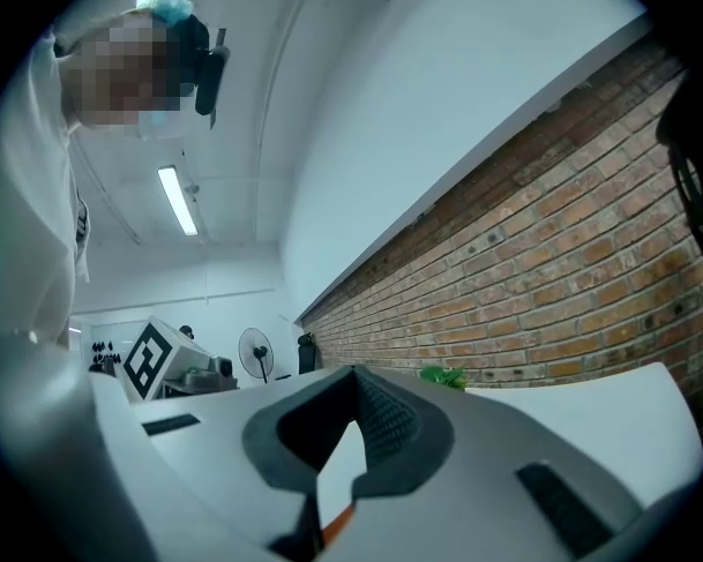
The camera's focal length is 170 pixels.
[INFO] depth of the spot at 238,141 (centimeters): 147
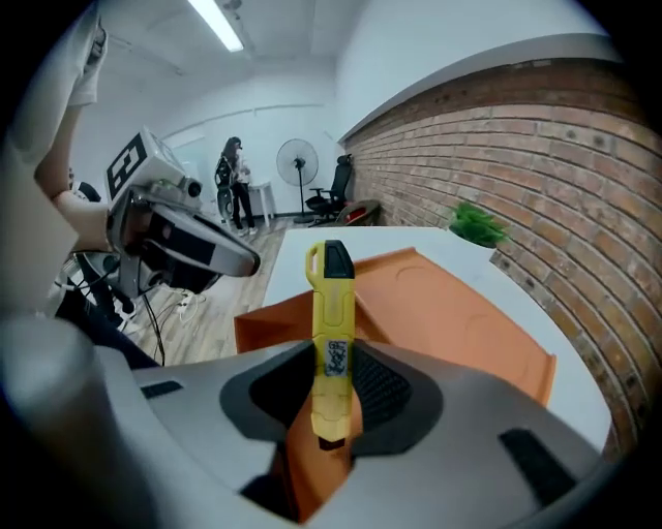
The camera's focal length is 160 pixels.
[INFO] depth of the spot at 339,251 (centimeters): 11
